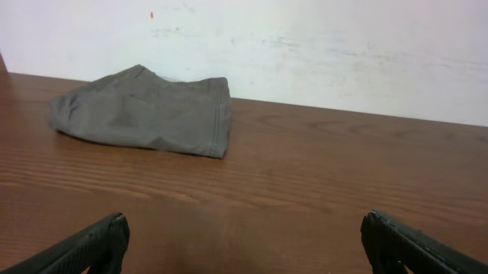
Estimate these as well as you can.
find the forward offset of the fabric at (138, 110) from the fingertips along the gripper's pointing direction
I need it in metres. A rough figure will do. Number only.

0.34

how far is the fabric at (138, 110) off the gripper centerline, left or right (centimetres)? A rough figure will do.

left: 19

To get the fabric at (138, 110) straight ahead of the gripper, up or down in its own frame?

down

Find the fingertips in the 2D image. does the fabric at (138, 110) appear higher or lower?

higher

